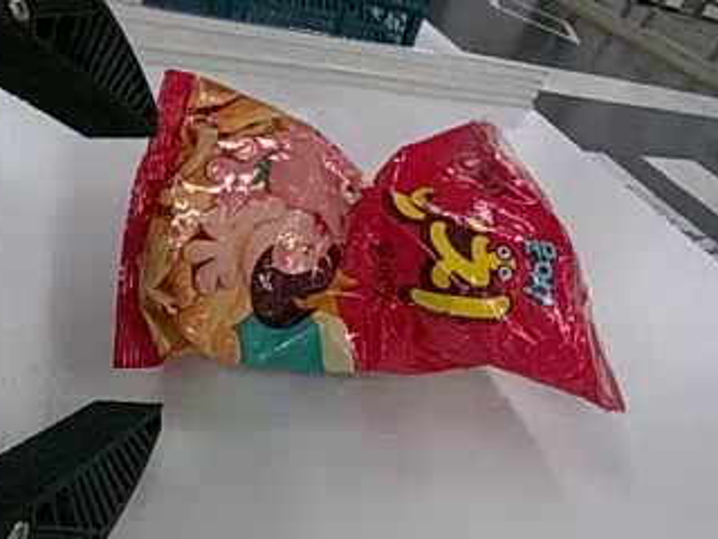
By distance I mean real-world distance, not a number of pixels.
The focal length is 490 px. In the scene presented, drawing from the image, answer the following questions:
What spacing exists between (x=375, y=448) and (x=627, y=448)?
0.134 m

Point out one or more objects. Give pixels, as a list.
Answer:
- snack bag [308,245]

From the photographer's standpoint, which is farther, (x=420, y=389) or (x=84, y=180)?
(x=84, y=180)

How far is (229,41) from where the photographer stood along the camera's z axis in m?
0.429

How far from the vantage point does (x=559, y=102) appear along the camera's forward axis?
3339 mm

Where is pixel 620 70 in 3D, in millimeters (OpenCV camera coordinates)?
(2486, -1896, 4691)

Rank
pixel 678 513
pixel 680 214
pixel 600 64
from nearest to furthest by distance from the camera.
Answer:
pixel 678 513
pixel 680 214
pixel 600 64

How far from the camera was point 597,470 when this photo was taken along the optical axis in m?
0.232

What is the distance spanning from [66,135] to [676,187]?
3160 millimetres

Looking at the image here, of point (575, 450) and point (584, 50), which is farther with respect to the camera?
point (584, 50)

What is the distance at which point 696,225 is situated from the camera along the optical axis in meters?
2.445

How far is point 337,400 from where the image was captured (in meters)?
0.220

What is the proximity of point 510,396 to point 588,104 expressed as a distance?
3.817 m

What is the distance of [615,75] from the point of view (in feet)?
14.690

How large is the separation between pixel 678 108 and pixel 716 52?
245.4cm

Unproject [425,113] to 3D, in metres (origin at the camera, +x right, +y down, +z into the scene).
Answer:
(0.068, -0.161, 0.503)

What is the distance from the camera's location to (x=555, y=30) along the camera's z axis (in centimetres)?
532.3

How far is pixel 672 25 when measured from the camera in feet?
22.310
